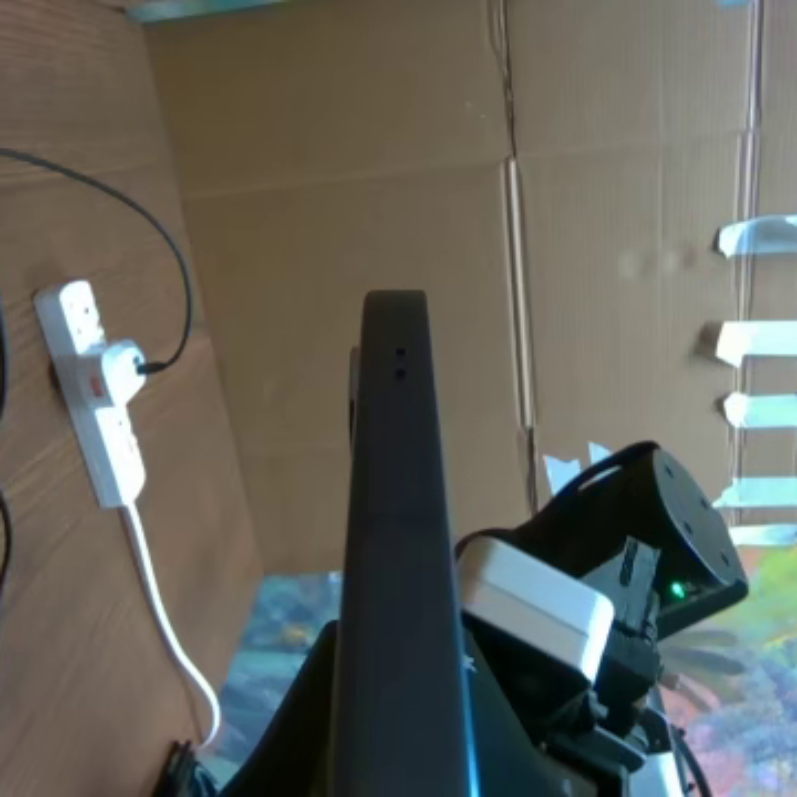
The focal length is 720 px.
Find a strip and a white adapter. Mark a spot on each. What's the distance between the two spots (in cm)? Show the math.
Strip: pixel (771, 339), depth: about 100.5 cm
White adapter: pixel (98, 364), depth: about 60.5 cm
Difference in the image plane: about 77.3 cm
Depth difference = 100.5 - 60.5 = 40.0 cm
Total distance = sqrt(difference in the image plane^2 + depth difference^2) = sqrt(77.3^2 + 40.0^2) = 87.0 cm
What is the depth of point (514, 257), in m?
0.974
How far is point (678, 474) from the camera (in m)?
0.292
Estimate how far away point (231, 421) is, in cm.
109.0
